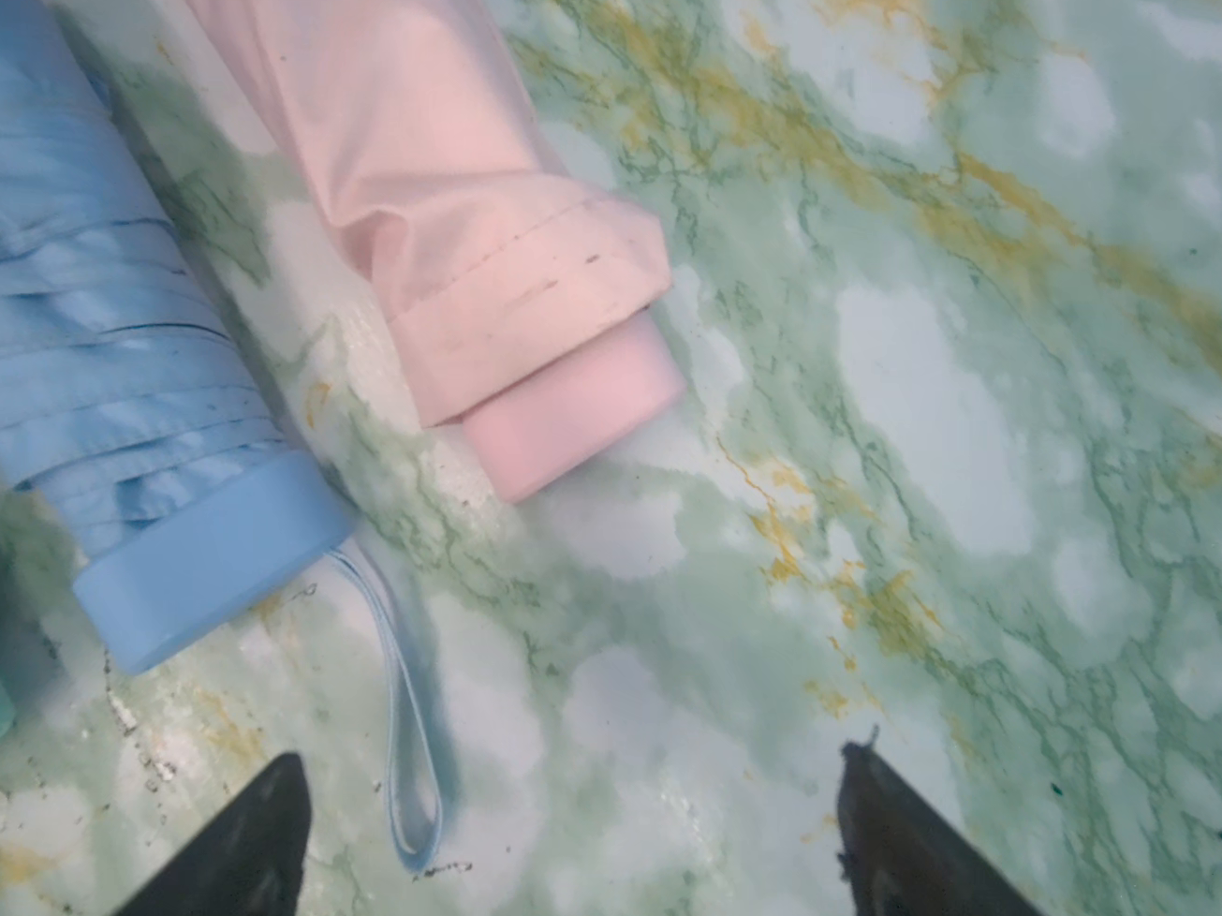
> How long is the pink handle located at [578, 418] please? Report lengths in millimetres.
52 millimetres.
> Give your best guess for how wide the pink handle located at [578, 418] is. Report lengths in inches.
0.9 inches.
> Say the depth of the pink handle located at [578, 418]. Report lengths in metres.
0.147 metres.
